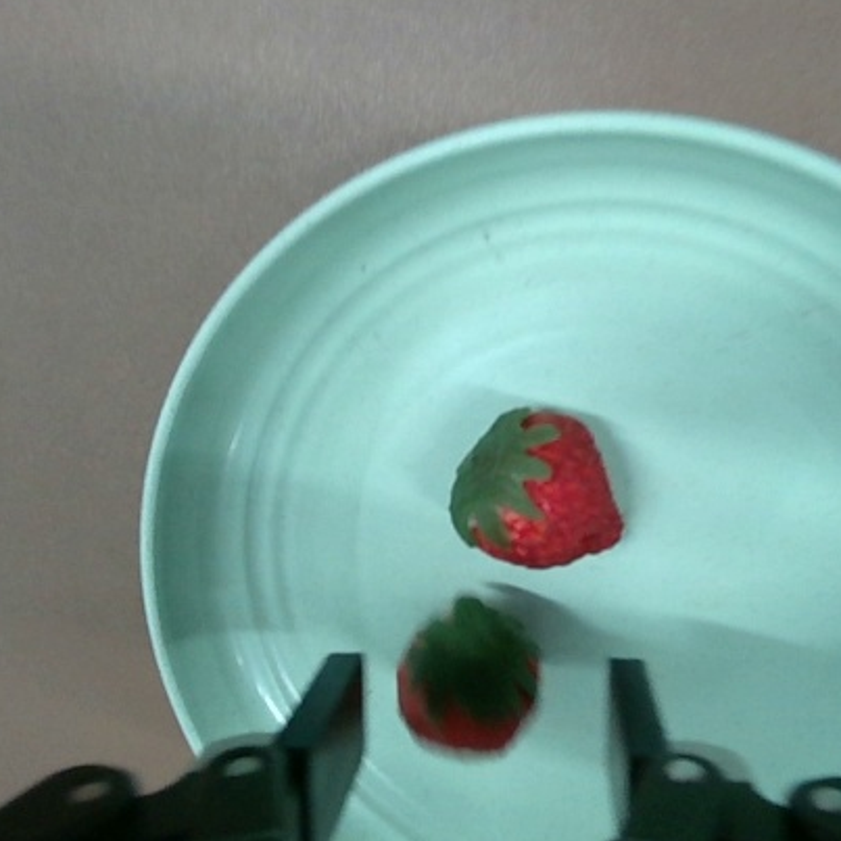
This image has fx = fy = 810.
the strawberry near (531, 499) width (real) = 31mm
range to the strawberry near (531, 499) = 153mm
